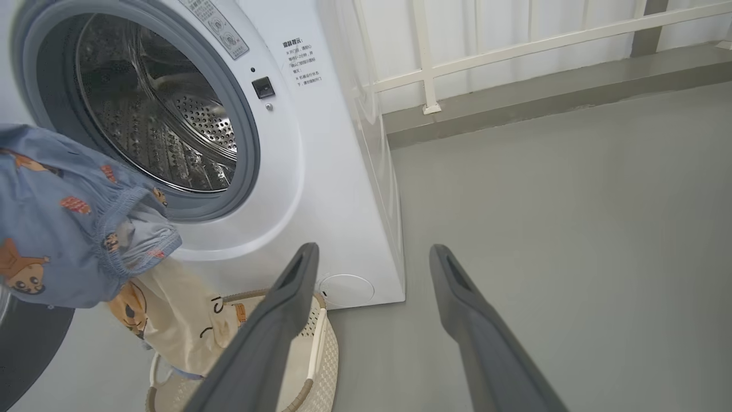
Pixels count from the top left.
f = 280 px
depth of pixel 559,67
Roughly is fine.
110 cm
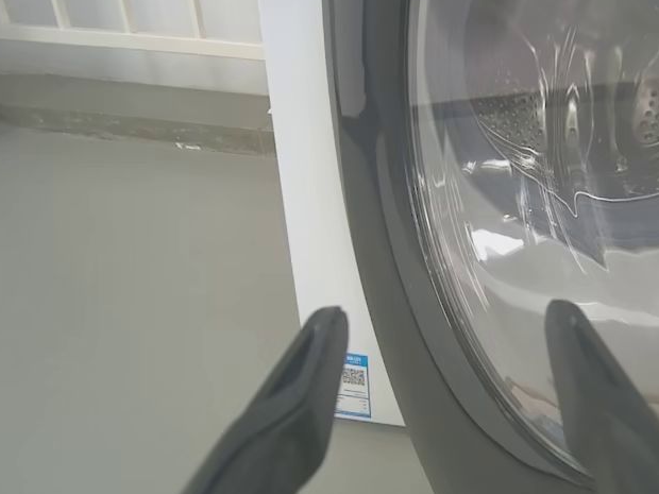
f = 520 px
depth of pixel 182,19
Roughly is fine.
118 cm
